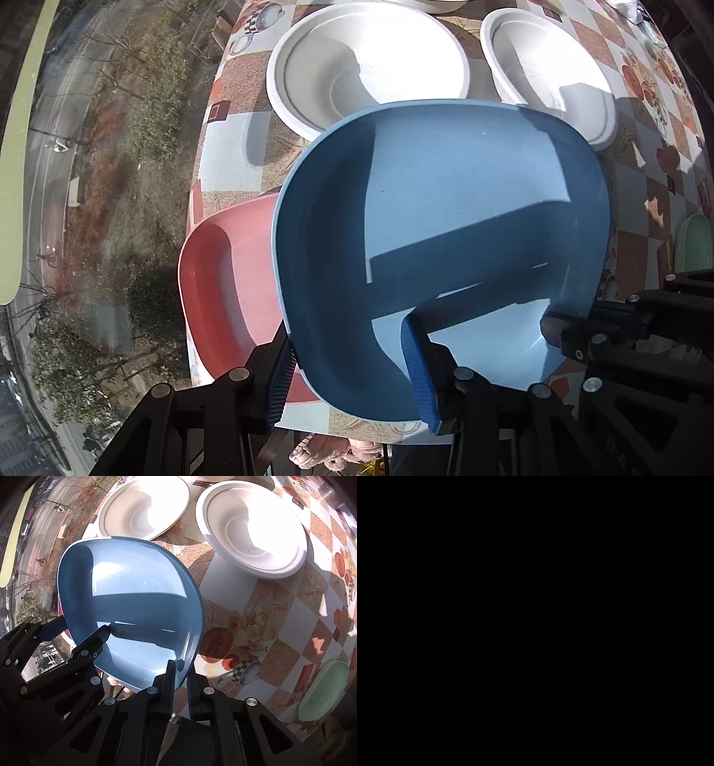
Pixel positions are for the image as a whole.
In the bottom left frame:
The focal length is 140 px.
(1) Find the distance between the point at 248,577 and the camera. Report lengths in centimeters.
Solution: 16.4 centimeters
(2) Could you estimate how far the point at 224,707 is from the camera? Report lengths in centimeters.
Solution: 6.6 centimeters
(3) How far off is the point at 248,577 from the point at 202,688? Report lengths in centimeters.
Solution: 15.6 centimeters
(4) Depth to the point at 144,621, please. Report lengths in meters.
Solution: 0.138 meters
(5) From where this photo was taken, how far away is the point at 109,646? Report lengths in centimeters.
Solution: 16.1 centimeters
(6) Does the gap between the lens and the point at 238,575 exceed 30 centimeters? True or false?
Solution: False
